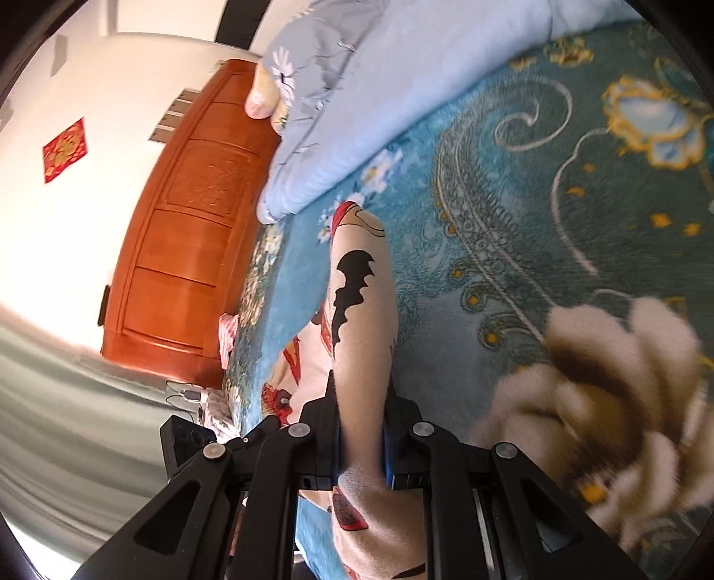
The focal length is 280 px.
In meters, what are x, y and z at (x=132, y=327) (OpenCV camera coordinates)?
(-0.893, 0.084, 0.817)

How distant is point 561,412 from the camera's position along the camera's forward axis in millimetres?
94

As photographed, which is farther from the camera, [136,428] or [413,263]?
[136,428]

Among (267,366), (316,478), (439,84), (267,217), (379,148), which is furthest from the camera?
(267,217)

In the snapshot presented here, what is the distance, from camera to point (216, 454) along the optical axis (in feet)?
0.201

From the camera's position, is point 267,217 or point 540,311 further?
point 267,217

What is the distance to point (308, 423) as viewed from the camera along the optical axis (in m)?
0.084

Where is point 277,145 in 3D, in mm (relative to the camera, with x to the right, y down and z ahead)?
(-380, -783, 1118)

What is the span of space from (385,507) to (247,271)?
1.105 meters

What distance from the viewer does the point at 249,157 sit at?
1049mm

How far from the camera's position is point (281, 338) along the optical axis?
1.587ft

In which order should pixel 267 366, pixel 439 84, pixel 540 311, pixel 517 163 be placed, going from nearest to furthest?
pixel 540 311, pixel 517 163, pixel 439 84, pixel 267 366

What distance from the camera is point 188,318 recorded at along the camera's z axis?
3.072 feet

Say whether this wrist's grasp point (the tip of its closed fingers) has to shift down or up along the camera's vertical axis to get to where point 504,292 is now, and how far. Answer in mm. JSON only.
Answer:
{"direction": "up", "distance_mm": 44}

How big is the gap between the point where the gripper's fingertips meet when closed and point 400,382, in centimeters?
7.9

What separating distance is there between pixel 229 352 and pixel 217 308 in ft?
0.640

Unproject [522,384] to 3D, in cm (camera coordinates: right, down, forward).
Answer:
(8.5, 4.0, 11.7)

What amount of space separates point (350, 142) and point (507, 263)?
29.4 centimetres

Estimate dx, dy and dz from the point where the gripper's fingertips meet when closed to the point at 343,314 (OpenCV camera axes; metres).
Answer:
(-0.006, -0.033, -0.026)

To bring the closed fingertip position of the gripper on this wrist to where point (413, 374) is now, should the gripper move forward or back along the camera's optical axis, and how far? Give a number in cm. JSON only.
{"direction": "forward", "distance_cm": 5.9}

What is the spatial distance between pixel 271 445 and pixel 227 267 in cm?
109.3

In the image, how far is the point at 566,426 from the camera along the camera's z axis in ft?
0.291

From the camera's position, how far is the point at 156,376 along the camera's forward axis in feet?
2.939

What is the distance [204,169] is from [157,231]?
1.112 ft

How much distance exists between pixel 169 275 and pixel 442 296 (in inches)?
42.66

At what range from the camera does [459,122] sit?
19.8 cm

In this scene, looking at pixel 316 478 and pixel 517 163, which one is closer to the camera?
pixel 316 478
